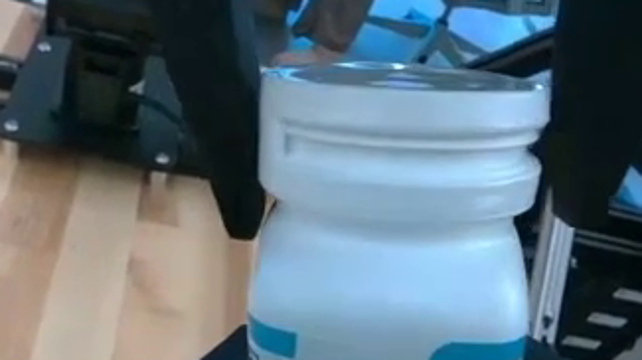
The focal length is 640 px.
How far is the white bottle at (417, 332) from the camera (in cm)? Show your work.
Real size ≈ 3.4 cm
Endpoints: (248, 322), (526, 340)
Size in pixels = √((526 - 248)² + (340 - 322)²) = 279 px
Distance = focal length · real size / size in pixels = 640 · 3.4 / 279 = 7.8 cm
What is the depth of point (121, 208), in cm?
46.1
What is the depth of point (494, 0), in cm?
224.3
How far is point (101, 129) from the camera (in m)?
0.476
